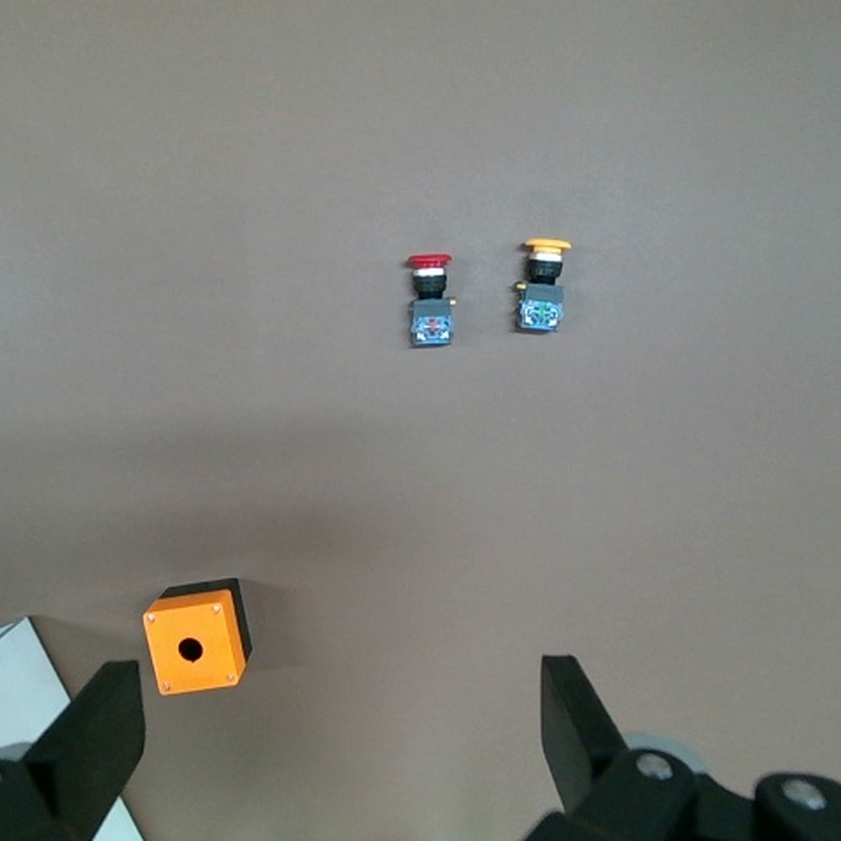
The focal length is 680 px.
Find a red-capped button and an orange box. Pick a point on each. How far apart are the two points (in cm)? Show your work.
Red-capped button: pixel (423, 261), depth ≈ 57.6 cm
Orange box: pixel (197, 629), depth ≈ 58.7 cm
Gap across the image ≈ 37.2 cm
Depth gap = 58.7 - 57.6 = 1.1 cm
Straight-line distance = √(gap across the image² + depth gap²) = √(37.2² + 1.1²) = 37.2 cm
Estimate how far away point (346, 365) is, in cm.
61.4
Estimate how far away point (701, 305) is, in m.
0.600
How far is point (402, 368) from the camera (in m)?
0.614
